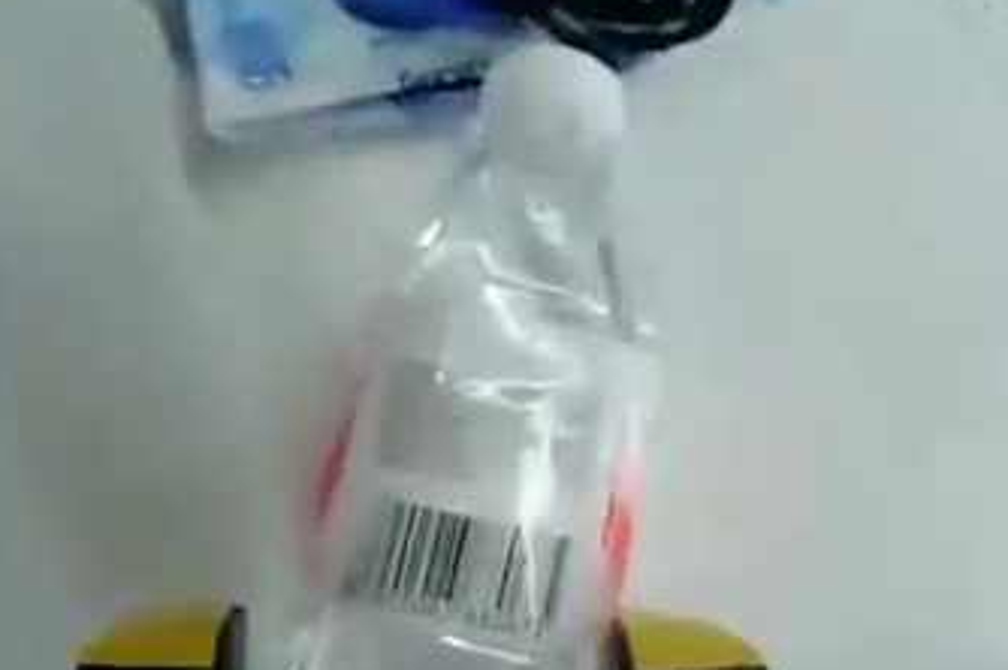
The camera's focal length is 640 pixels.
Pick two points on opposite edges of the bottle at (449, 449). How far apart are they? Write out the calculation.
True span ~ 4.4 cm
Edge pixels: (343, 426), (629, 488)
Span in the image = sqrt((629 - 343)**2 + (488 - 426)**2) = 293 px
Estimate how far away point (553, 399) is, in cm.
9.1
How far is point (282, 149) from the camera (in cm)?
15.6
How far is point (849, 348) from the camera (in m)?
0.155
